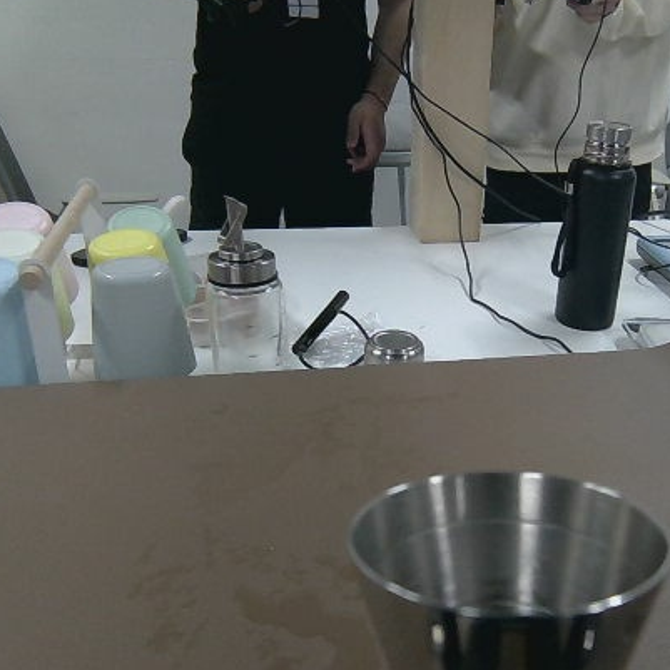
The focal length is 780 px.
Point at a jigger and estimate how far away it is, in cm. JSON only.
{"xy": [538, 642], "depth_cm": 17.1}
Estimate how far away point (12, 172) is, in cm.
145.3
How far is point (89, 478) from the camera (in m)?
0.434
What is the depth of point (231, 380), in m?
0.542
